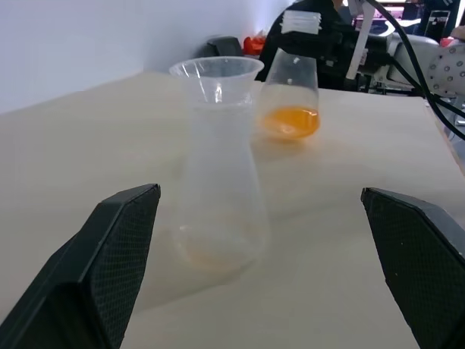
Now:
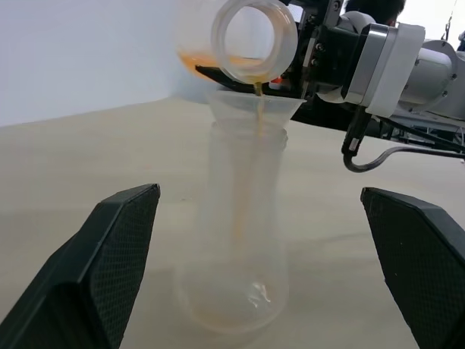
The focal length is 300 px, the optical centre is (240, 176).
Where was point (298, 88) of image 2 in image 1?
moved
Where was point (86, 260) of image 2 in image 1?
on the gripper
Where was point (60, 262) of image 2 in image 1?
on the gripper
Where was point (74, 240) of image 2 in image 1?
on the gripper
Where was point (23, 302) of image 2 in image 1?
on the gripper
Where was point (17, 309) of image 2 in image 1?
on the gripper
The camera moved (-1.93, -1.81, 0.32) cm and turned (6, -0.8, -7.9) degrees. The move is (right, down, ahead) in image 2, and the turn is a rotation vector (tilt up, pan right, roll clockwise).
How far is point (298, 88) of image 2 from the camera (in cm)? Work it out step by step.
Same point in image 1: it moved, so can't triangulate
Estimated depth ≈ 21.0 cm
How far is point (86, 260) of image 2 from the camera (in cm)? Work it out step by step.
Same point in image 1: it moves with the camera, so can't triangulate
Estimated depth ≈ 5.8 cm
